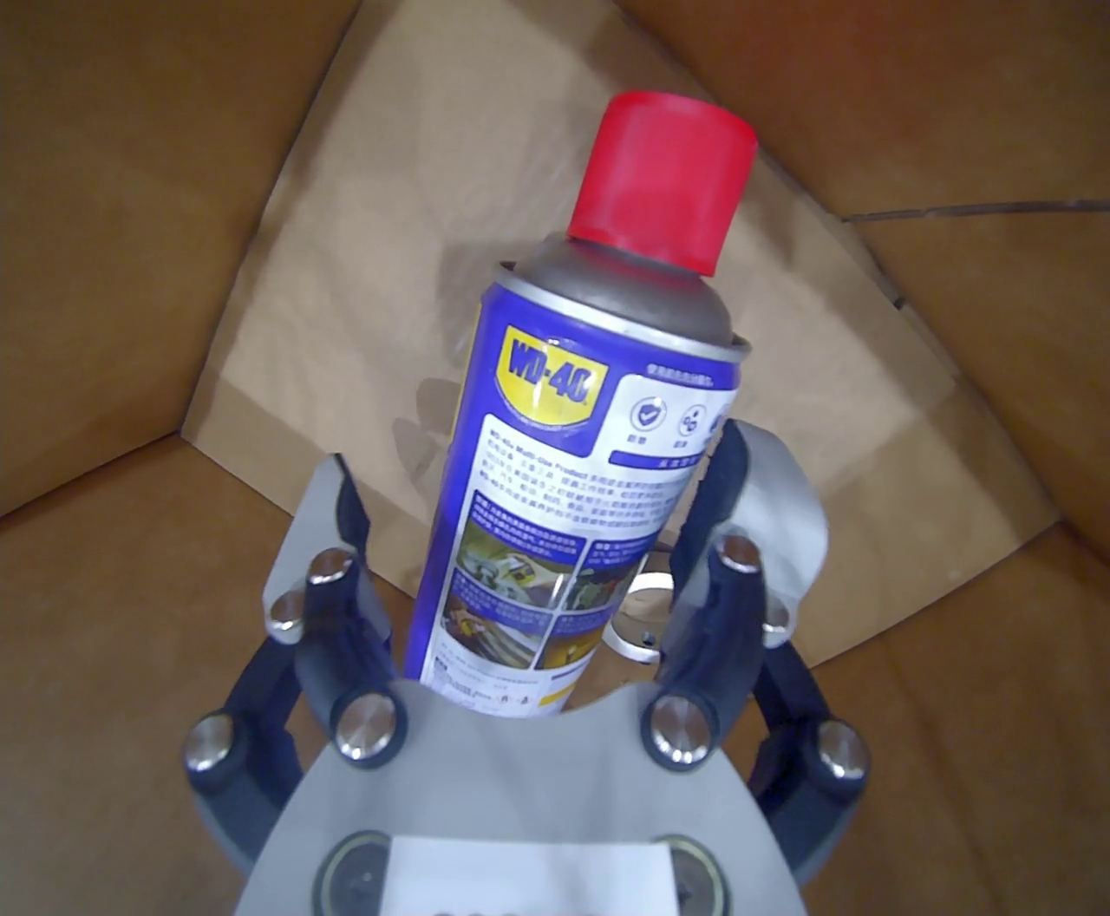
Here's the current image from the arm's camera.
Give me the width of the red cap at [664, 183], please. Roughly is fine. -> About 3 centimetres.
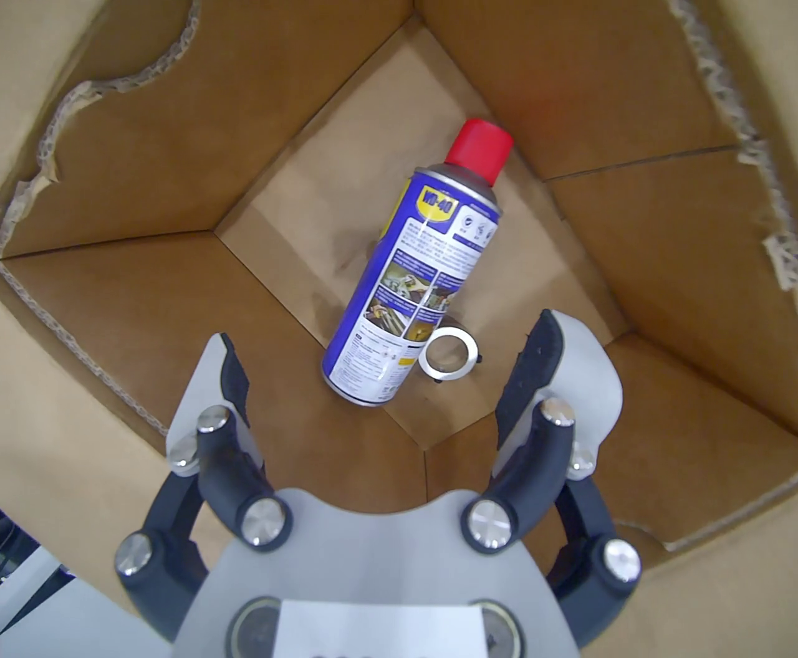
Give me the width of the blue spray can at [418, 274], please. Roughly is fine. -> About 6 centimetres.
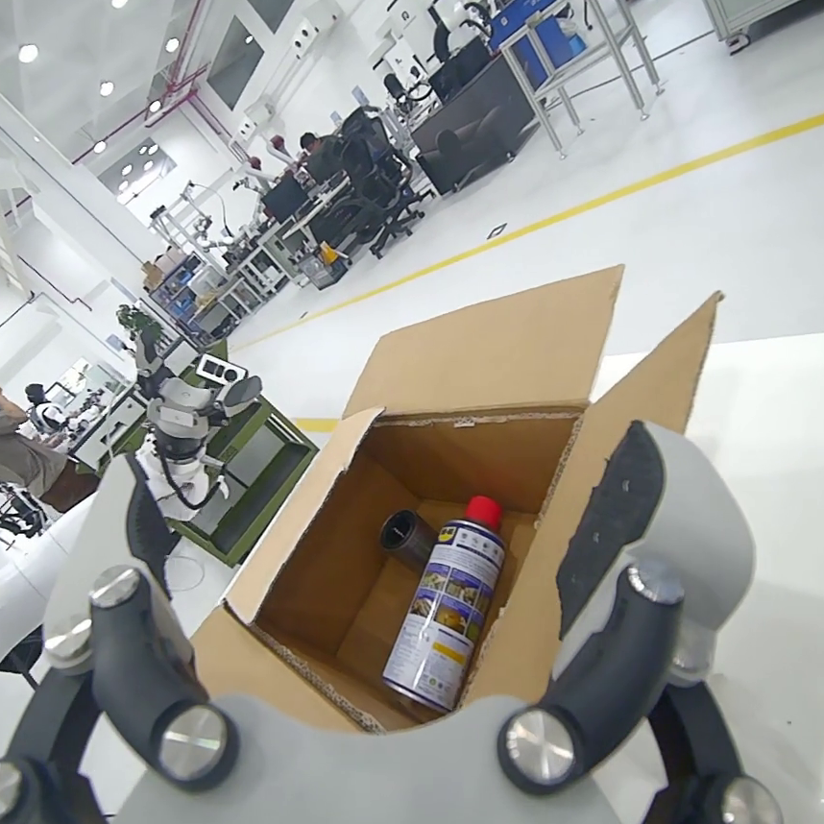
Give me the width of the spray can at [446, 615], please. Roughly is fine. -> About 7 centimetres.
